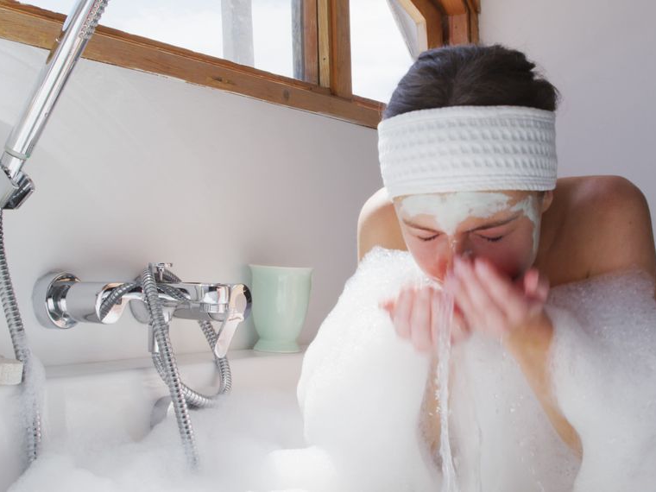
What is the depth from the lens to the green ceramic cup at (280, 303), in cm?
165.8
